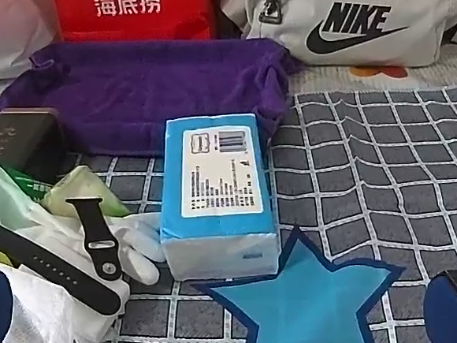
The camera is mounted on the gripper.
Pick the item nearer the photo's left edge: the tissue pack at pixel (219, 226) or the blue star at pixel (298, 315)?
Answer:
the tissue pack
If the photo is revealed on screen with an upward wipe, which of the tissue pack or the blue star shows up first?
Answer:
the blue star
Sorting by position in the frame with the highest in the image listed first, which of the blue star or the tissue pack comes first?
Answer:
the tissue pack
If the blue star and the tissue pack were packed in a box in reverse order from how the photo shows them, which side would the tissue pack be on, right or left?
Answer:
right
